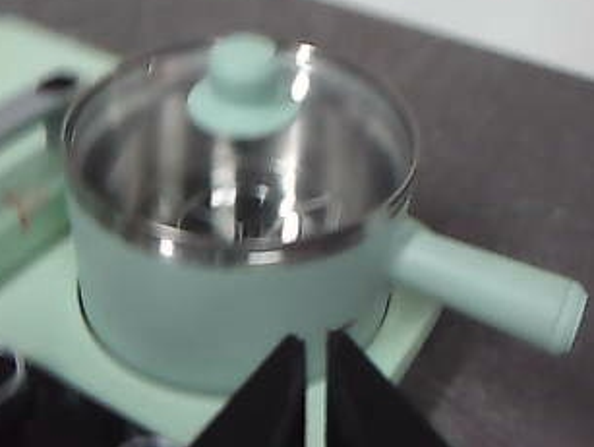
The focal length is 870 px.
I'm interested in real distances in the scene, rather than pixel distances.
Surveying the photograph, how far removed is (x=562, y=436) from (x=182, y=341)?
0.210 meters

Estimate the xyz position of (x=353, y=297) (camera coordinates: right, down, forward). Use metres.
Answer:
(0.024, 0.031, 0.375)

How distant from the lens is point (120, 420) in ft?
1.237

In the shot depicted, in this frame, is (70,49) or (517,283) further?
(70,49)

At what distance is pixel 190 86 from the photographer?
43.4 cm

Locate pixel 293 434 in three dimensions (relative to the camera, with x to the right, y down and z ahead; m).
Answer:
(0.000, 0.024, 0.100)

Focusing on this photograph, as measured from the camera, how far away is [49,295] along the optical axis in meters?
0.431

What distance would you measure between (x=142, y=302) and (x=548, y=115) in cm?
43.2

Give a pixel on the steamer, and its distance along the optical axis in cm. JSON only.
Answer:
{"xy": [231, 281], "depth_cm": 34.1}

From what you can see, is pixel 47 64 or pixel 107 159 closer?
pixel 107 159

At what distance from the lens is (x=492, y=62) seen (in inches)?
29.30

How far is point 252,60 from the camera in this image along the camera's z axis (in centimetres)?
35.6

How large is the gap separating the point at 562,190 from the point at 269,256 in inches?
13.39

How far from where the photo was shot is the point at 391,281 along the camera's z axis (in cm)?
39.2

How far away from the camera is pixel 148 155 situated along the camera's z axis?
0.429 metres

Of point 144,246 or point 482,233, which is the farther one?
point 482,233

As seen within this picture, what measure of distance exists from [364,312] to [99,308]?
11.7 cm

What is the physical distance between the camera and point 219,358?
0.374 meters
